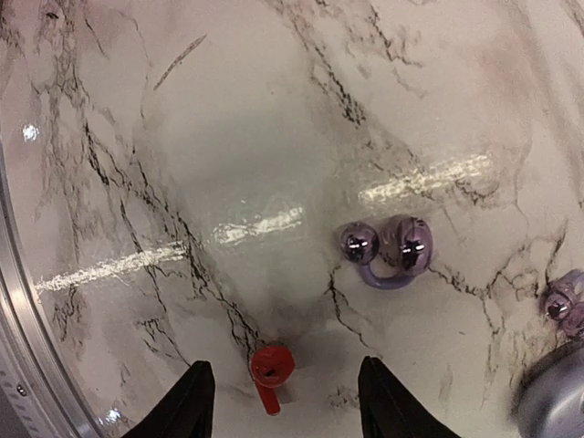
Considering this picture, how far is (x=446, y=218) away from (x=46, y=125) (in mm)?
180

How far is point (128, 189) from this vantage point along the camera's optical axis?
11.5cm

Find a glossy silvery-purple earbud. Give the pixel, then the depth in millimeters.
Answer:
(413, 246), 88 millimeters

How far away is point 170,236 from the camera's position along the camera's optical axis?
115 millimetres

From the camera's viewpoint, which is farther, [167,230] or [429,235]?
[167,230]

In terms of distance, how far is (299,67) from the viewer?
0.101m

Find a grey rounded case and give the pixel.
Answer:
[549, 408]

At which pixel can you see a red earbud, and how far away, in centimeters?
(272, 367), 10.8 centimeters

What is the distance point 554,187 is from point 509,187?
2.3 cm

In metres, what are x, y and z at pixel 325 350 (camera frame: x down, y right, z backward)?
(0.051, 0.015, -0.111)

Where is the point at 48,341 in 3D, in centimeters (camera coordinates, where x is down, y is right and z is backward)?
(7.1, -13.5, -13.5)

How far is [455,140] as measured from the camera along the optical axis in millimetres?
96

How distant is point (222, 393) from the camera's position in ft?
0.395

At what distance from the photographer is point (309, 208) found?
10.6 cm

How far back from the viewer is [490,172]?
0.313ft

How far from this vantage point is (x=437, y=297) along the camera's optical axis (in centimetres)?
10.3

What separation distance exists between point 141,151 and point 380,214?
0.092m

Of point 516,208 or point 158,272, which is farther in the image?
point 158,272

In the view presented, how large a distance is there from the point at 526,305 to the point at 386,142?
3.46 inches
